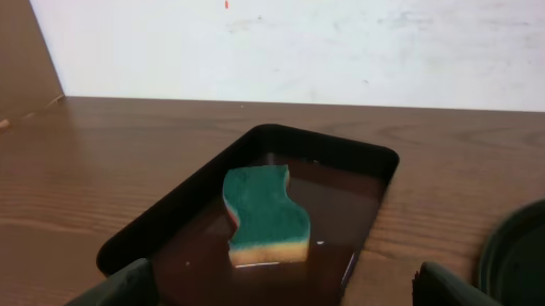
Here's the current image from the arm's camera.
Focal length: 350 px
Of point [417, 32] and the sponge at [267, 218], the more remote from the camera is point [417, 32].
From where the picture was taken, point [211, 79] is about 614 millimetres away.
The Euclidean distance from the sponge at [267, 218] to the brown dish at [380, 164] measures 152 millimetres.
